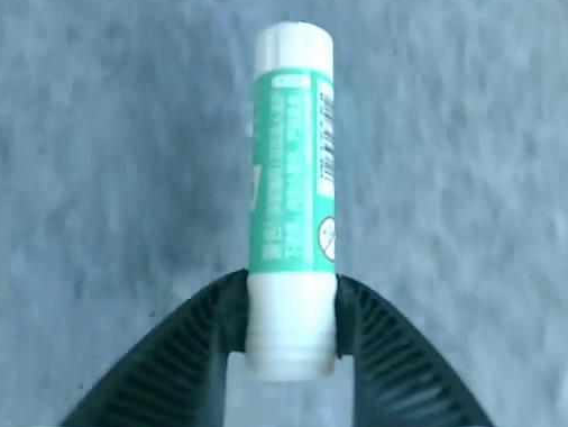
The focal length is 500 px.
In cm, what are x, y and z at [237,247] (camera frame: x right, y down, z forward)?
(-1.5, 1.1, 16.3)

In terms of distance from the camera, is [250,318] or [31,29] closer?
[250,318]

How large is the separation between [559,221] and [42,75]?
6.99 inches

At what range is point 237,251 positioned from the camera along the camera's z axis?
0.163 metres

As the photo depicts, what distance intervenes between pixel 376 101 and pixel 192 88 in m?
0.061

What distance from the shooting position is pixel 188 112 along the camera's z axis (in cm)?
16.3

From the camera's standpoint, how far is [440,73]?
0.170 metres

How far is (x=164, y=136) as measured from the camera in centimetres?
16.2

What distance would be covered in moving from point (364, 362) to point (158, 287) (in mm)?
84

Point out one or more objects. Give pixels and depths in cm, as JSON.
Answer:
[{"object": "green glue stick", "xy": [291, 180], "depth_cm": 11.8}]

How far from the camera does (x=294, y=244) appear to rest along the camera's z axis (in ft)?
0.381

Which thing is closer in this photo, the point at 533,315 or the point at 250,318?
the point at 250,318

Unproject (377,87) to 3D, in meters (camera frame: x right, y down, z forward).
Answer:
(0.032, -0.043, 0.168)

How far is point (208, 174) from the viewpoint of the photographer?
0.535 ft

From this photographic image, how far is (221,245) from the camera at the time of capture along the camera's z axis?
0.535 feet

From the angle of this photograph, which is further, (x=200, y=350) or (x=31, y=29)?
(x=31, y=29)

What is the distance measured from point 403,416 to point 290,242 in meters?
0.046

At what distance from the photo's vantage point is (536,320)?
0.173 metres
